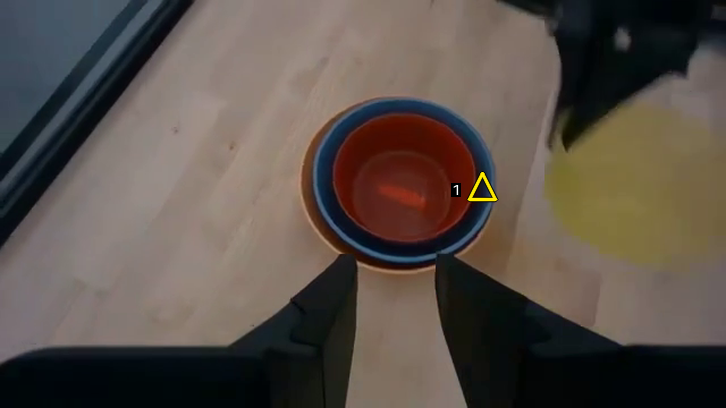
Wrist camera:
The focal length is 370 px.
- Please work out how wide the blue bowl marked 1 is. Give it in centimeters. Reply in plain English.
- Probably around 16.1 cm.
